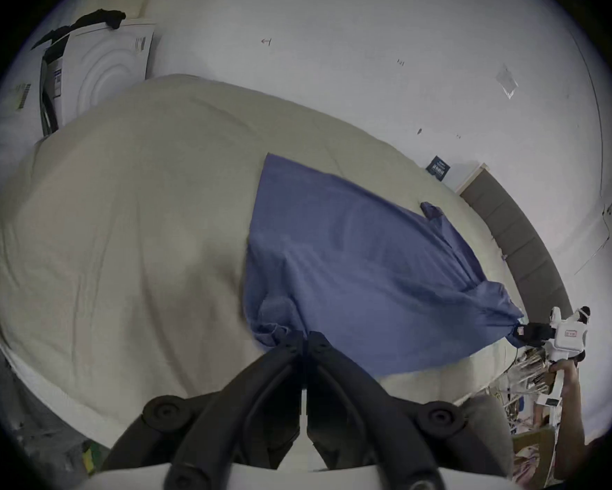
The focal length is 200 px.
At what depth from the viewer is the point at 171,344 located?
127 millimetres

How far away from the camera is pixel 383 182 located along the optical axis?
0.506m

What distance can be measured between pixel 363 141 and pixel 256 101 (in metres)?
0.453

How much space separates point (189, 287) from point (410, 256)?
33.9cm

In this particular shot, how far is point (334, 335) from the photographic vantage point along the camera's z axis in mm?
183

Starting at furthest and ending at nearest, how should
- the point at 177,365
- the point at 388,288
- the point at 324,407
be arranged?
1. the point at 388,288
2. the point at 177,365
3. the point at 324,407

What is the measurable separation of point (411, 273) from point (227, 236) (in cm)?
28.1

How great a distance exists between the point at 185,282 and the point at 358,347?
18.7 cm

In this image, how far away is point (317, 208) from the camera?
0.300 m

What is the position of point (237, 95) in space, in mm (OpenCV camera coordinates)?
(-252, -550, 562)

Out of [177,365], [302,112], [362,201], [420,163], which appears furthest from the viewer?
[420,163]

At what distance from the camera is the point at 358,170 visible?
1.567ft

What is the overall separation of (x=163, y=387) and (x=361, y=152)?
2.326 ft

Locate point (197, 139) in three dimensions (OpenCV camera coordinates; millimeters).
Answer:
(-203, -199, 300)

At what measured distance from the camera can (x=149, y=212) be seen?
185 mm

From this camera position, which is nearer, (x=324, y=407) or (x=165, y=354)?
(x=324, y=407)

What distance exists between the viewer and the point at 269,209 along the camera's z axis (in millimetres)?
261

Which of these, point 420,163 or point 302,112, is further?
point 420,163

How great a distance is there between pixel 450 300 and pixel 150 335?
43.2 centimetres

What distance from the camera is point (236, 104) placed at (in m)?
0.484

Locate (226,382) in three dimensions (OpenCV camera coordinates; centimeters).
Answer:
(-6.7, 11.3, 12.9)

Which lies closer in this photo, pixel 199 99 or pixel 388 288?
pixel 388 288

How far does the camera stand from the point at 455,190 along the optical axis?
47.24 inches
